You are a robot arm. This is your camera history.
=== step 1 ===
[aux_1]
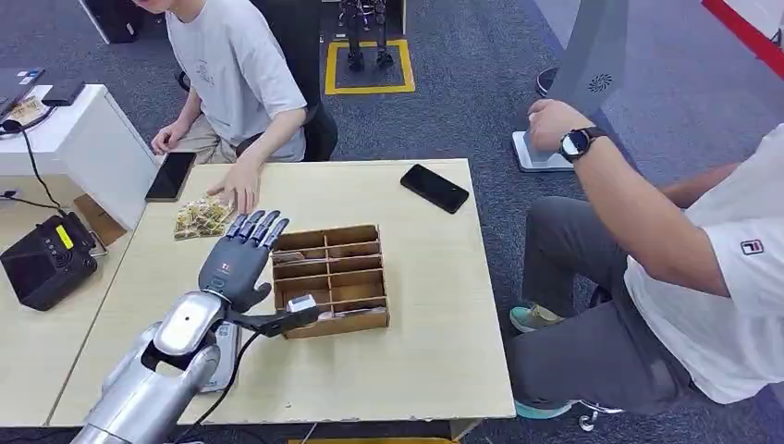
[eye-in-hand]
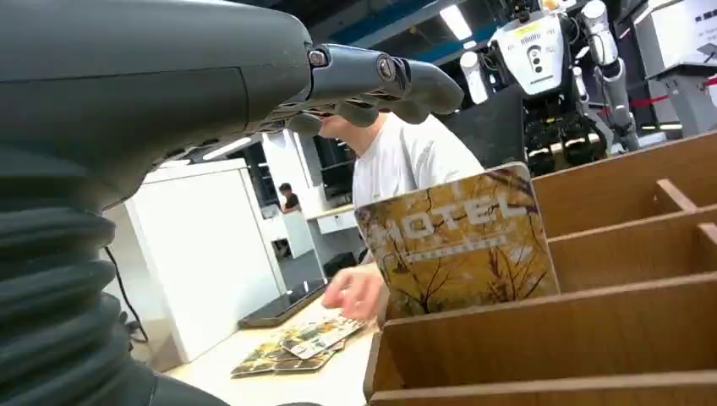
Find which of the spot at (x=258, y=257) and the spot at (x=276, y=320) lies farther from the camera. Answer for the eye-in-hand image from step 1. the spot at (x=258, y=257)
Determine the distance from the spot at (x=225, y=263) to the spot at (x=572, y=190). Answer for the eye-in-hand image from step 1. approx. 0.497m
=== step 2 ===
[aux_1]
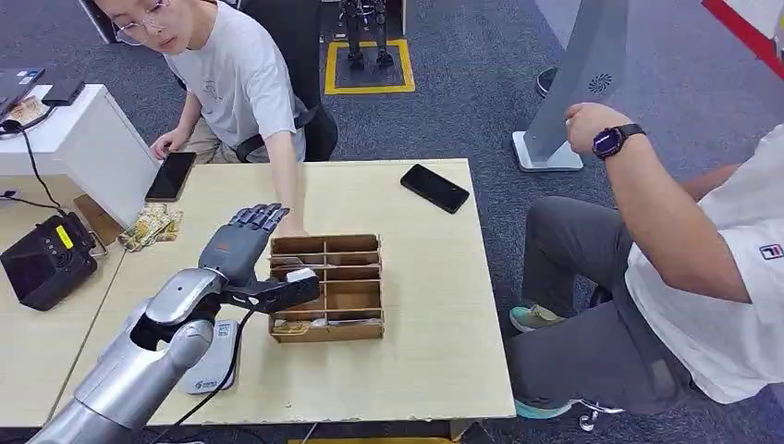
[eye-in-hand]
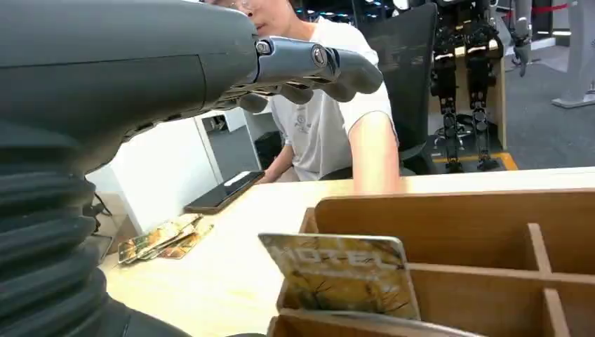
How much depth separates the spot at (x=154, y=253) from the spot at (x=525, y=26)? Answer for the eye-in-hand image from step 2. approx. 1.121m
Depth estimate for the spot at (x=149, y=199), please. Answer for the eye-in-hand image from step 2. approx. 0.499m
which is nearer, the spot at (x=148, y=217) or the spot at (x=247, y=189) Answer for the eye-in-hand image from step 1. the spot at (x=148, y=217)
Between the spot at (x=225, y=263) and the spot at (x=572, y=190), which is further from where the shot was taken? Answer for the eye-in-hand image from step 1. the spot at (x=225, y=263)
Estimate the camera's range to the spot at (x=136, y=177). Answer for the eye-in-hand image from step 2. approx. 0.484m
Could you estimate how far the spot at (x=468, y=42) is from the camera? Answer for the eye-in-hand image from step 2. approx. 1.663m
